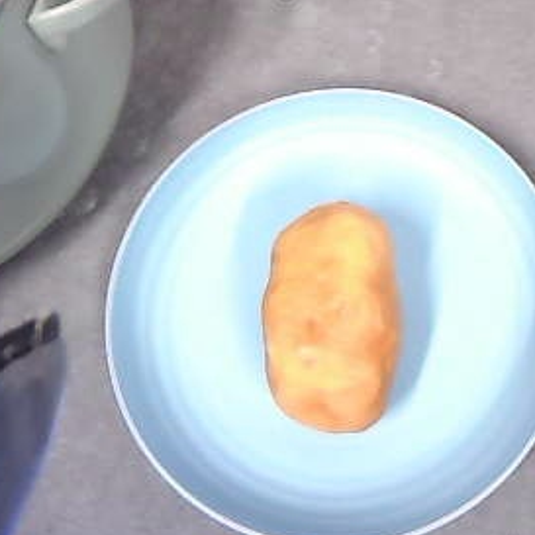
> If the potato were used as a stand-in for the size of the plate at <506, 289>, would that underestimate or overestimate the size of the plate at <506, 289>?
Underestimate
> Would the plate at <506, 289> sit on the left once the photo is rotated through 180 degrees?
Yes
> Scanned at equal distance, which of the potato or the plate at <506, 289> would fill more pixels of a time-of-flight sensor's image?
The plate
